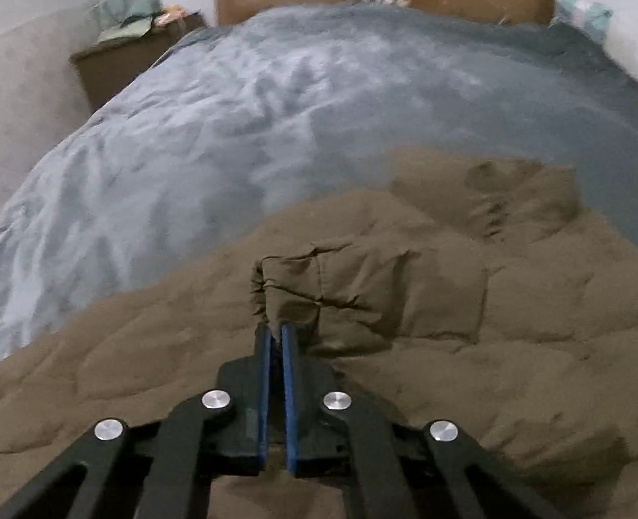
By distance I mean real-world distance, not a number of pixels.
Tell me the distance between the spot at pixel (292, 159) and the spot at pixel (318, 110).

7 inches

Point to the grey bedspread, then give the depth in inches. Don't guess: give "none" if it isn't shown.

(252, 118), 21 inches

How far is the spot at pixel (39, 426) from me, looking through this camera?

6 inches

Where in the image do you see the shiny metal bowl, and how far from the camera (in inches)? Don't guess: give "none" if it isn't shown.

none

